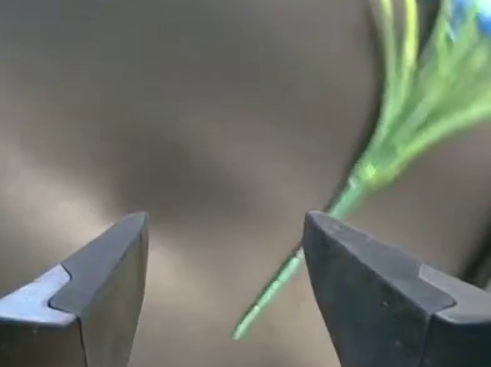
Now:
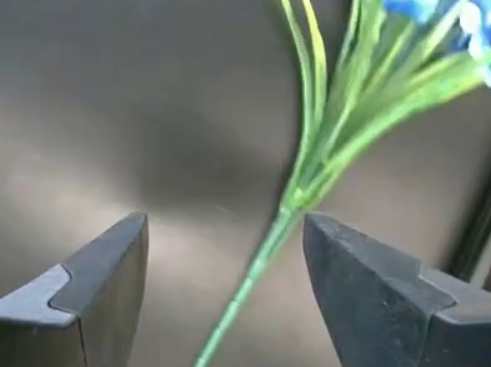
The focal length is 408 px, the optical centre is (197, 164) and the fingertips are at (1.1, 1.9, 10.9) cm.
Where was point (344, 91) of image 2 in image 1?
[424, 90]
